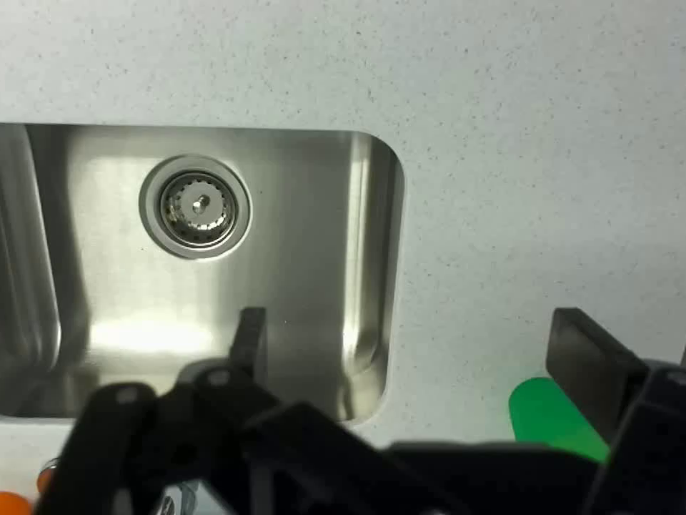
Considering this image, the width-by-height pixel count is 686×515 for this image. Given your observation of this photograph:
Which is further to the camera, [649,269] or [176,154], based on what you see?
[176,154]

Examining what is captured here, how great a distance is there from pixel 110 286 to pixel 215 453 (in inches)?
20.52

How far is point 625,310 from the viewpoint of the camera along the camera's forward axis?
458 millimetres

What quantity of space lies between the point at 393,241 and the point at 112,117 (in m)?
0.247

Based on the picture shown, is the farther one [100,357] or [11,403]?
[100,357]

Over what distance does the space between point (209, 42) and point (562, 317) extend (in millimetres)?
306

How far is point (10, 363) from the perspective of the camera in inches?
20.74

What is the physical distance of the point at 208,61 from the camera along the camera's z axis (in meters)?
0.365

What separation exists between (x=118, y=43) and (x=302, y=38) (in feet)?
0.423

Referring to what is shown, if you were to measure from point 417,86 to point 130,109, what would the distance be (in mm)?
209

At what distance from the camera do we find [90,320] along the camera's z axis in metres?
0.587

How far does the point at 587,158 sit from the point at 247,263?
0.350 m

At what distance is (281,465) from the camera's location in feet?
0.288

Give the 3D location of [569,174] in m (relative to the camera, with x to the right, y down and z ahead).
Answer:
(0.172, -0.064, 0.415)

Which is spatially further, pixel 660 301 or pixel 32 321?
pixel 32 321

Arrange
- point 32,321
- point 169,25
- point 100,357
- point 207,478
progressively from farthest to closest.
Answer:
point 100,357, point 32,321, point 169,25, point 207,478

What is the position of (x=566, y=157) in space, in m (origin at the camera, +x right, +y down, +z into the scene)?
(0.167, -0.076, 0.409)

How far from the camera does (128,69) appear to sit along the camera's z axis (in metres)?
0.363

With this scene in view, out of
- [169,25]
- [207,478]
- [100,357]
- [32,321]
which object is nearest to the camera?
[207,478]

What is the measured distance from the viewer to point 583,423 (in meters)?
0.439

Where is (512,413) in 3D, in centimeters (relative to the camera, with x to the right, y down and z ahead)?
(15.0, 13.9, 47.8)

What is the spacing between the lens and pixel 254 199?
56.4cm

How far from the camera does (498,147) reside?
403 millimetres
